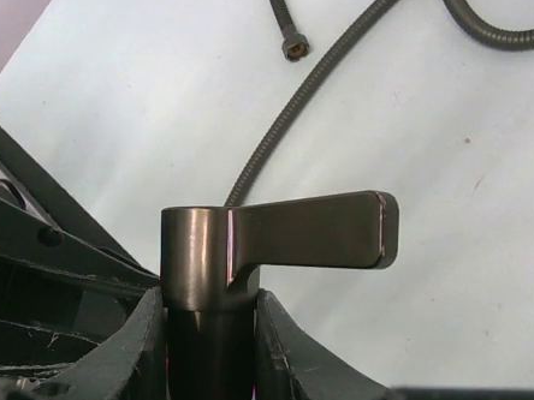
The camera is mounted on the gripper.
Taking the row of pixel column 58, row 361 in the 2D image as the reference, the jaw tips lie above it.
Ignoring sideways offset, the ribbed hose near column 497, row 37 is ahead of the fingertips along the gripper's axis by 26.8 centimeters.
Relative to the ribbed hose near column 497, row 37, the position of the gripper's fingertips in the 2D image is lower.
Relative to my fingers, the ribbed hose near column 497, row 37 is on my right.
